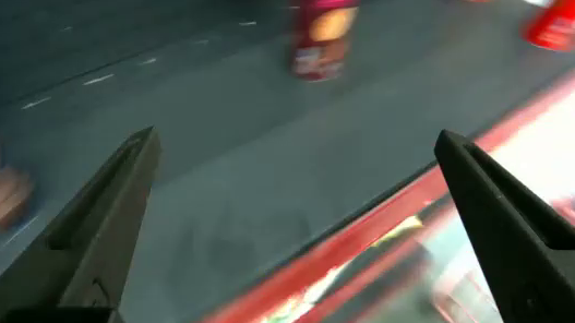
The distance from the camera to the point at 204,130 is 42.9 centimetres.
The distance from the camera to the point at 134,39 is 41.7 centimetres.
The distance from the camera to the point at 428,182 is 40.1 centimetres.
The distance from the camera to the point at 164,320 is 30.0 centimetres.
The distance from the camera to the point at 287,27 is 53.8 centimetres.
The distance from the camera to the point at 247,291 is 31.8 centimetres.
